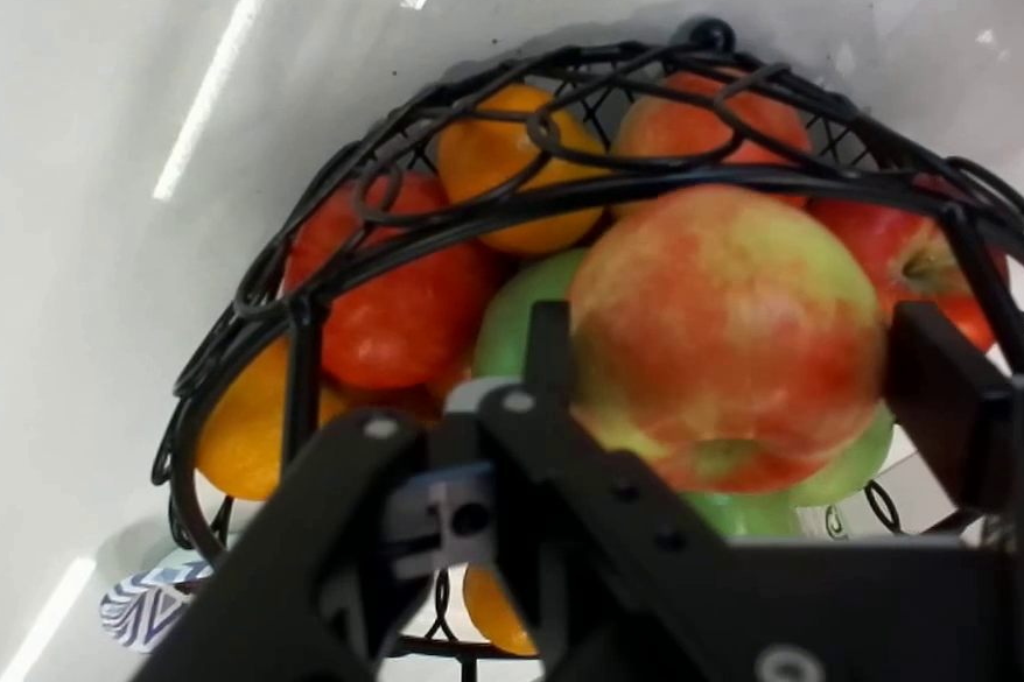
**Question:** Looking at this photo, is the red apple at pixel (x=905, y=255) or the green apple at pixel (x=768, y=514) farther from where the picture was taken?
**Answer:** the green apple

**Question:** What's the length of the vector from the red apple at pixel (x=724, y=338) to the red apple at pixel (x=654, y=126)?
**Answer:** 9.5 centimeters

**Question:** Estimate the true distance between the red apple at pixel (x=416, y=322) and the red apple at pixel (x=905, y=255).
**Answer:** 14.5 centimeters

